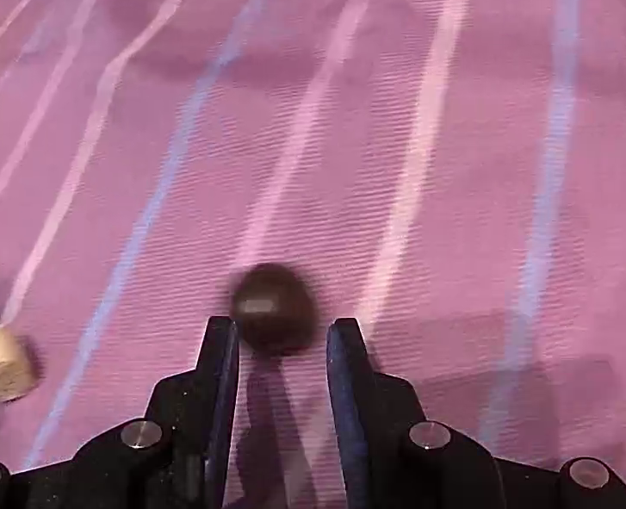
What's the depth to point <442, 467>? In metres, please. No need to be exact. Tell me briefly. Relative to the camera, point <442, 467> sits at a depth of 0.08 metres.
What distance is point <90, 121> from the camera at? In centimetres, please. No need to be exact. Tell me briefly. The distance from the camera to point <90, 121> is 20 centimetres.
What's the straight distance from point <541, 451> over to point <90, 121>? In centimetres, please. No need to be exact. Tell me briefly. The Euclidean distance from point <541, 451> to point <90, 121> measures 20 centimetres.
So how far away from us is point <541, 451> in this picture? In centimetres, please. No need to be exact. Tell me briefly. Seen from the camera, point <541, 451> lies at a depth of 12 centimetres.
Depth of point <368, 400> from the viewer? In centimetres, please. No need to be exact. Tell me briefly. Measured from the camera, point <368, 400> is 9 centimetres away.
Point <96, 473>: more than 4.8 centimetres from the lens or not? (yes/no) yes
